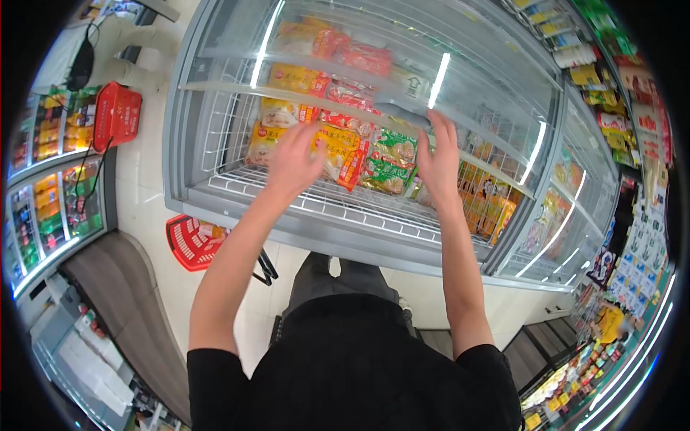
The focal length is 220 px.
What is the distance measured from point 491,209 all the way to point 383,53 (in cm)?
79.1

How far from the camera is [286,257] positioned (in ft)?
4.604

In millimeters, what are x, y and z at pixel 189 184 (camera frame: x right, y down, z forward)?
(-420, -94, 489)

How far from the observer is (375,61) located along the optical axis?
70.6 centimetres

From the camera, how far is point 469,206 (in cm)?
92.1

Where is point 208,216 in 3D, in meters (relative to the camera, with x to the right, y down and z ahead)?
(-0.345, -0.008, 0.485)

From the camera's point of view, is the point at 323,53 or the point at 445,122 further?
the point at 323,53

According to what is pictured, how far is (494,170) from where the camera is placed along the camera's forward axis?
1.449 ft

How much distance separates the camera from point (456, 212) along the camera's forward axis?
12.84 inches

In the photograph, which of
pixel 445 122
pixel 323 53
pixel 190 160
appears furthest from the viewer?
pixel 323 53

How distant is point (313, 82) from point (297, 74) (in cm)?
7.1

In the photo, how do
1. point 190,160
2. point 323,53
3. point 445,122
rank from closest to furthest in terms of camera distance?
1. point 445,122
2. point 190,160
3. point 323,53

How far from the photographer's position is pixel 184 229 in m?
1.059

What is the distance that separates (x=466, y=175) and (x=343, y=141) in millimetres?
650

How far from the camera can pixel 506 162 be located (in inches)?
36.66

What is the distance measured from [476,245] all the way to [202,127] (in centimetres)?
92.7

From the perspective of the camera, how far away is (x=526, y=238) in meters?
0.755

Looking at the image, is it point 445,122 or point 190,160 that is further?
point 190,160

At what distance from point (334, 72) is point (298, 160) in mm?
620

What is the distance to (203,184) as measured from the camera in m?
0.530

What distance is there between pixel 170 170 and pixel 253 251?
1.226 feet

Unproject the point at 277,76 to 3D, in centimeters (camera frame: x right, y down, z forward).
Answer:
(-25.9, -55.2, 69.5)
